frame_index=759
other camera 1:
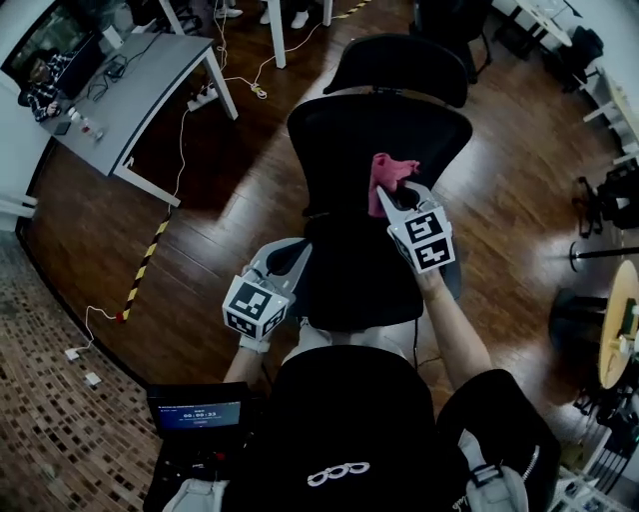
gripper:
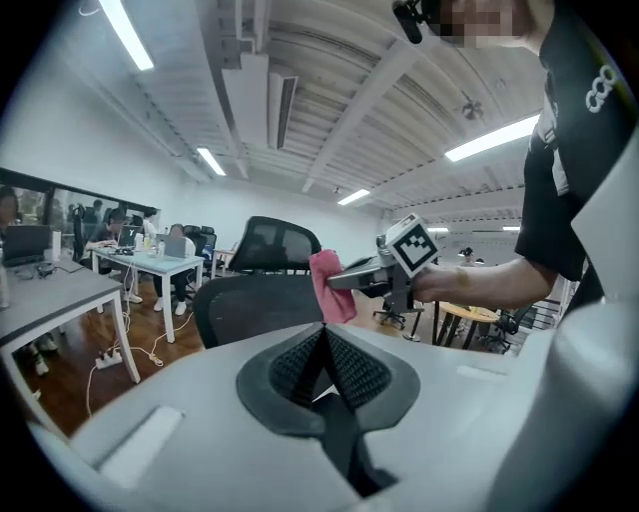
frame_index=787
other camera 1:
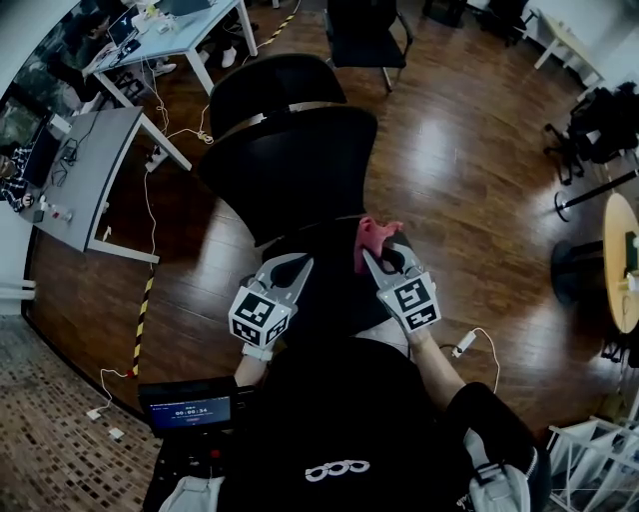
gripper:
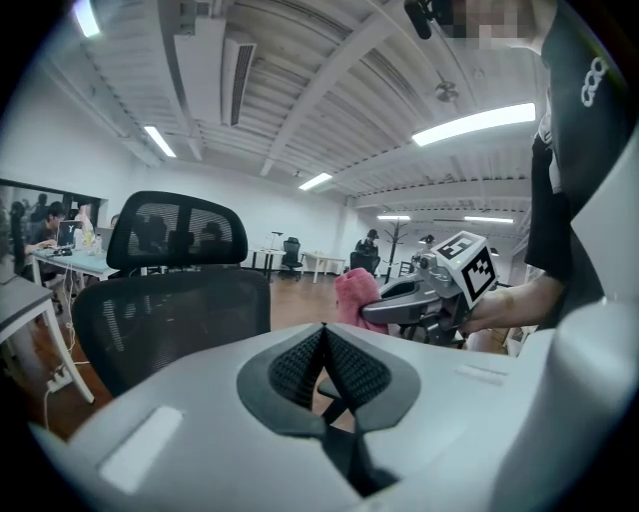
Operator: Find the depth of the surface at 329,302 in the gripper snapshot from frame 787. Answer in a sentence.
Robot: The camera is separated from the surface at 329,302 in the gripper snapshot from frame 787 by 2.78 m.
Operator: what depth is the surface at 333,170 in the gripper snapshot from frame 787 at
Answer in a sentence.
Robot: The surface at 333,170 in the gripper snapshot from frame 787 has a depth from the camera of 3.27 m.
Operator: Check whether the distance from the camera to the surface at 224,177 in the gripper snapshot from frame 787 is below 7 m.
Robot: Yes
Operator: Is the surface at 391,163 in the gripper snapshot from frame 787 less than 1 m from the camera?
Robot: No
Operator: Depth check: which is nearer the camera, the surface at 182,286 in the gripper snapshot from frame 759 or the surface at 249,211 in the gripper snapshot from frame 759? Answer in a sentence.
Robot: Weighing the surface at 182,286 in the gripper snapshot from frame 759 against the surface at 249,211 in the gripper snapshot from frame 759 for camera distance, the nearer is the surface at 182,286 in the gripper snapshot from frame 759.
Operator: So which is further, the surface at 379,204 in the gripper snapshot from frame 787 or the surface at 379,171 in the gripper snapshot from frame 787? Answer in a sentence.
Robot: As for the surface at 379,204 in the gripper snapshot from frame 787 and the surface at 379,171 in the gripper snapshot from frame 787, the farther away is the surface at 379,204 in the gripper snapshot from frame 787.
